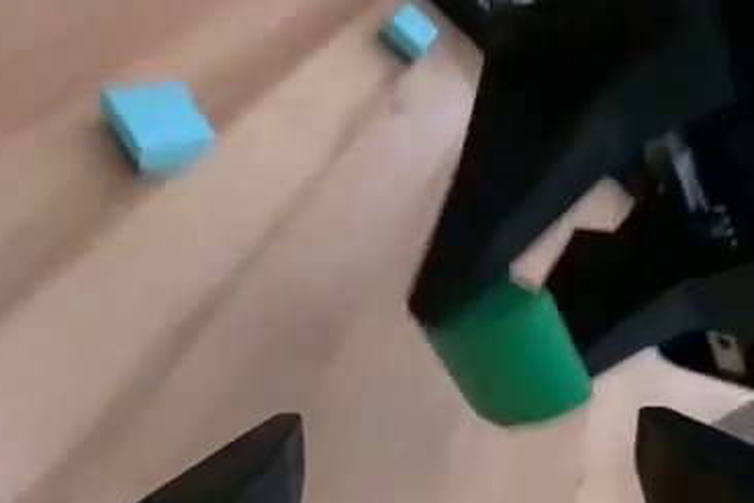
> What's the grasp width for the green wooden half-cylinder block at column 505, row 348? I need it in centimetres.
2.5
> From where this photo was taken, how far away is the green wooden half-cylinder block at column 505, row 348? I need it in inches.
5.1
